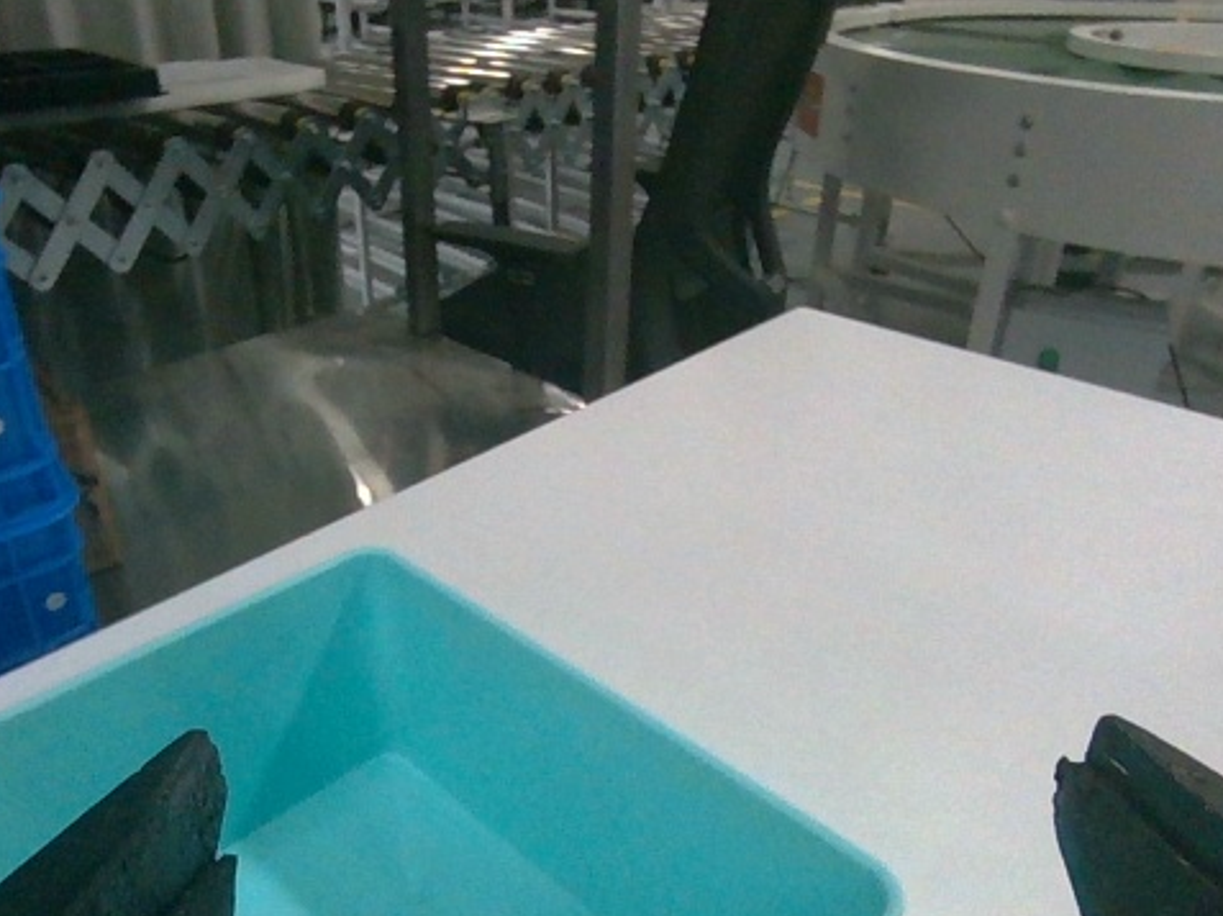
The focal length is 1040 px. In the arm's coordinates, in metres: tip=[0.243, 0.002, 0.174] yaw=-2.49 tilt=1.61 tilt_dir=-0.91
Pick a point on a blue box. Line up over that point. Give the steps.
Blue box: pixel (567, 719)
Where the gripper would land: below the image
Gap right in the image: about -0.007 m
Gap up in the image: about 0.192 m
Image right, in the arm's axes = (cos(yaw), sin(yaw)) = (cos(-2.49), sin(-2.49)) = (-0.795, -0.606)
Image up, in the arm's axes = (-sin(yaw), cos(yaw)) = (0.606, -0.795)
Move = gap right * image right + gap up * image up = -0.007 * (-0.795, -0.606) + 0.192 * (0.606, -0.795) = (0.122, -0.148) m
Target = tip + move = (0.243, 0.002) + (0.122, -0.148) = (0.365, -0.146) m
Length of the move = sqrt(0.122^2 + (-0.148)^2) = 0.192 m
Lined up before moving (within 0.02 m)? 0.192 >= 0.02, so no
